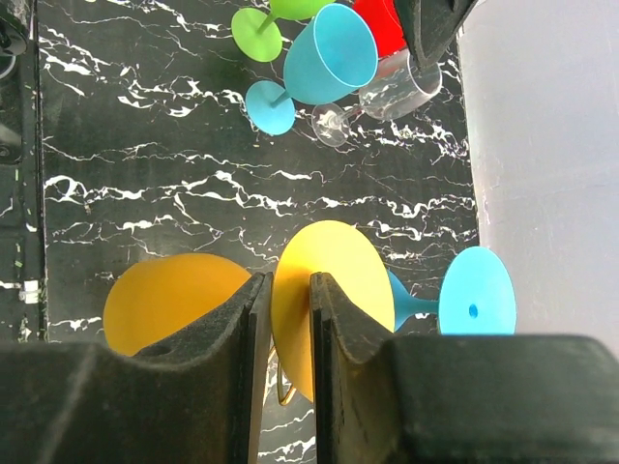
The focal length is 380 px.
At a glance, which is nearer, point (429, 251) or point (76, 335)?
point (76, 335)

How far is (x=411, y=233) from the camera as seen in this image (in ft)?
2.08

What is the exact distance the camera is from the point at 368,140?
0.60 m

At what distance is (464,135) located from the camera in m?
0.75

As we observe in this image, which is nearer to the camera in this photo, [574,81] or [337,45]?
[337,45]

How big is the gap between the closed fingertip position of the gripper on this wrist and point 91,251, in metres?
0.31

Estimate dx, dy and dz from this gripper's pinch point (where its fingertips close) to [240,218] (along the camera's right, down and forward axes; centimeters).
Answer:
(-7.8, -3.7, 32.1)

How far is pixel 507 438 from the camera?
1.12 inches

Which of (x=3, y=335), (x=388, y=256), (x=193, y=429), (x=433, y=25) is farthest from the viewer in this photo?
(x=388, y=256)

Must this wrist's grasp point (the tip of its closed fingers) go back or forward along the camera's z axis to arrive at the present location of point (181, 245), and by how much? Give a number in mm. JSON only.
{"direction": "forward", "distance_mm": 278}

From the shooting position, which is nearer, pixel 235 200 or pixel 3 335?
pixel 3 335

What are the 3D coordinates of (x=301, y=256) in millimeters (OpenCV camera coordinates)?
(-4, 8, 149)

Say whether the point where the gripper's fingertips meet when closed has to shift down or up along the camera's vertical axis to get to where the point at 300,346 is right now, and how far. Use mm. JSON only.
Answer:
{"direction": "down", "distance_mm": 23}

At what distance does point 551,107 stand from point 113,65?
0.68 metres

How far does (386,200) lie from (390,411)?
23.32 inches

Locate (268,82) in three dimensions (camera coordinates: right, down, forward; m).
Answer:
(-0.056, -0.206, 0.510)

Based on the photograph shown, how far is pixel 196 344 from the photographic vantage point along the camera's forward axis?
0.07 metres

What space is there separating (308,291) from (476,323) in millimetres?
126

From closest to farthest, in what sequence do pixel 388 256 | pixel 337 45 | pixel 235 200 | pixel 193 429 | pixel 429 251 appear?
pixel 193 429, pixel 337 45, pixel 235 200, pixel 388 256, pixel 429 251

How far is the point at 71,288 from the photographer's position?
1.202 feet

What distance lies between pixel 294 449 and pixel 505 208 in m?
0.57

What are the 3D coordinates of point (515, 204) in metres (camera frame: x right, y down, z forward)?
(0.386, -0.058, 0.709)

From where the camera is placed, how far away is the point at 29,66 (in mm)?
368

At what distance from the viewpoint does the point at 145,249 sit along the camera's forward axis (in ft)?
1.34

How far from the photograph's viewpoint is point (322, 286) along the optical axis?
0.394 feet

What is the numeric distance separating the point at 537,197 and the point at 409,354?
2.508 feet

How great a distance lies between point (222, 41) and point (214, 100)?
0.08 m
